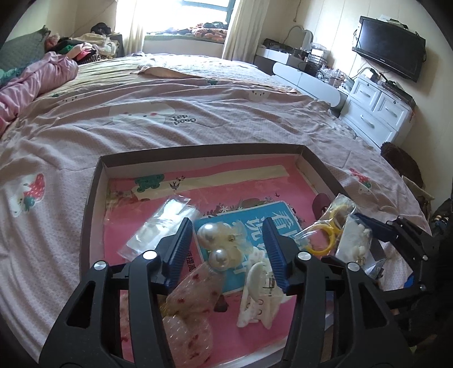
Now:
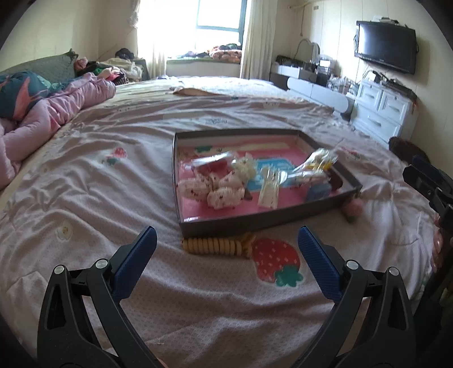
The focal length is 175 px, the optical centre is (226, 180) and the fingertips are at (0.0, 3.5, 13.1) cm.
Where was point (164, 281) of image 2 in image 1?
out of view
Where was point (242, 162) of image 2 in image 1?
[215, 229]
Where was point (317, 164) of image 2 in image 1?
[337, 226]
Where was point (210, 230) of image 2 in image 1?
out of view
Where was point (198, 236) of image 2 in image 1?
out of view
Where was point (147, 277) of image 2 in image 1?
out of view
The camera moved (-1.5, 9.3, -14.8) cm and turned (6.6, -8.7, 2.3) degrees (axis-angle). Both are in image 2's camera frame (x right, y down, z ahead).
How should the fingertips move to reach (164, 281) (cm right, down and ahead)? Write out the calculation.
In image 1: out of view, so can't triangulate
Depth by eye ≈ 13.7 cm
Right of the camera ≈ -5.8 cm
Down from the camera ≈ 9.5 cm
From the fingertips = (right, down, depth) − fingertips = (-5.8, 9.5, 13.7) − (0.0, 3.5, 13.1) = (-5.8, 6.0, 0.6) cm
If I closed now, would that point be between the fingertips? no
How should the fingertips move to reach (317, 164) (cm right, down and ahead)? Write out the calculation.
In image 1: (337, 226)
Lens distortion: too large to triangulate
Depth by eye ≈ 28.1 cm
Right of the camera ≈ 16.3 cm
Down from the camera ≈ -2.9 cm
From the fingertips = (right, down, depth) − fingertips = (16.3, -2.9, 28.1) − (0.0, 3.5, 13.1) = (16.3, -6.4, 15.0) cm
If I closed now, would that point be between the fingertips? no
